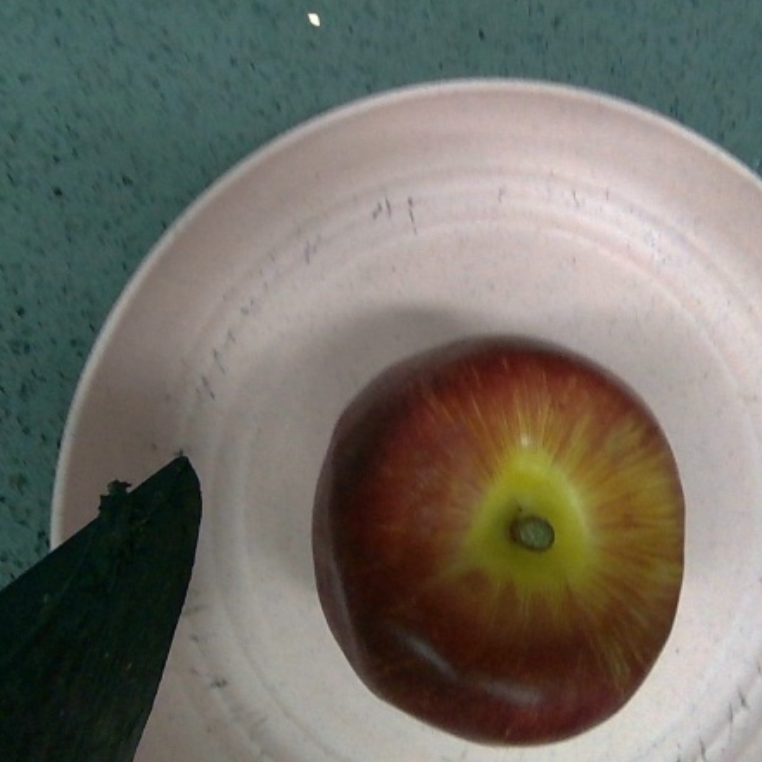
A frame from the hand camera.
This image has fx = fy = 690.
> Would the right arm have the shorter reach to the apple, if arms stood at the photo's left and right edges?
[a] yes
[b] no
[a]
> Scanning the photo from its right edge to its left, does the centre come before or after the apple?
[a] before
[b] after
[b]
